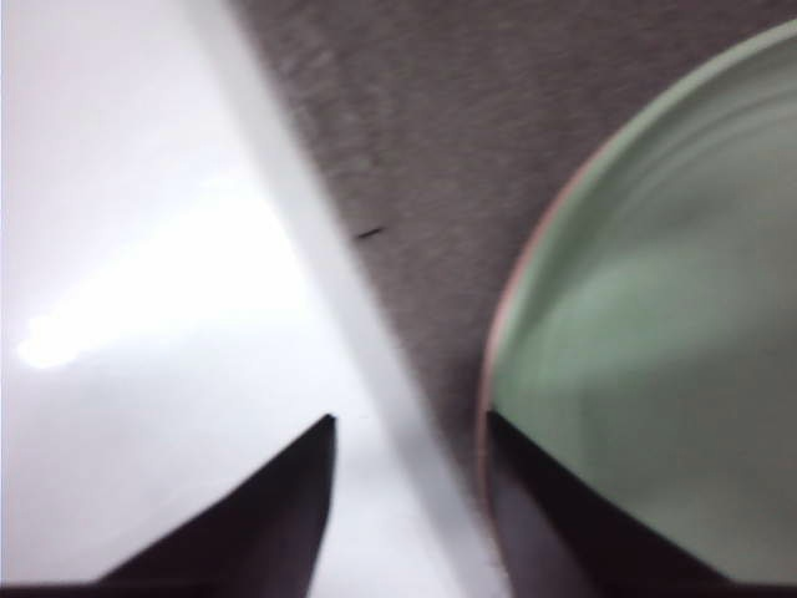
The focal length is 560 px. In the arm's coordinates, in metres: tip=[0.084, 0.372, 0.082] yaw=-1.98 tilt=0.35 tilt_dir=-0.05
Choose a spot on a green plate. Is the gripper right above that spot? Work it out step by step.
Green plate: pixel (643, 348)
Going straight down, the gripper lands at: (433, 382)
Gap right in the image ≈ 0.063 m
Gap up in the image ≈ 0.014 m
Image right, in the arm's axes = (cos(yaw), sin(yaw)) = (cos(-1.98), sin(-1.98)) = (-0.398, -0.917)
Image up, in the arm's axes = (-sin(yaw), cos(yaw)) = (0.917, -0.398)
Move = gap right × image right + gap up × image up = 0.063 × (-0.398, -0.917) + 0.014 × (0.917, -0.398) = (-0.012, -0.063) m
Goal = tip + move = (0.084, 0.372) + (-0.012, -0.063) = (0.072, 0.309) m
Length of the move = √((-0.012)² + (-0.063)²) = 0.064 m
Lined up (within 0.02 m)? 0.064 ≥ 0.02, so no
